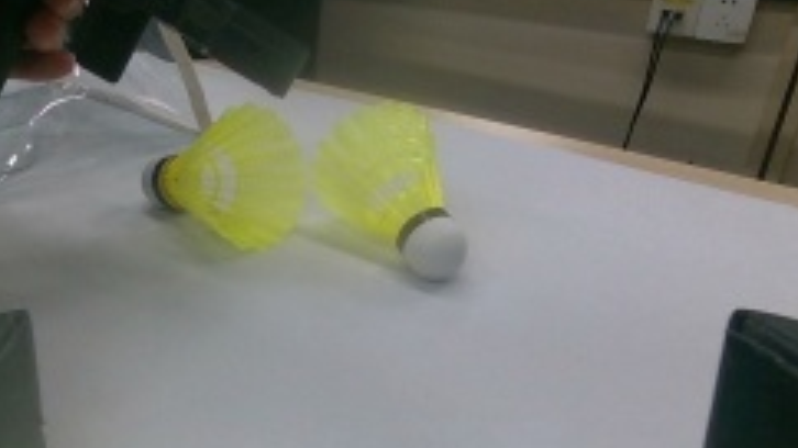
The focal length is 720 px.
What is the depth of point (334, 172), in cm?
32.4
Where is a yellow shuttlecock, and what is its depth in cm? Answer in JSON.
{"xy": [374, 163], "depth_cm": 31.8}
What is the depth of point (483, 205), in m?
0.381
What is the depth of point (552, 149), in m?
0.458
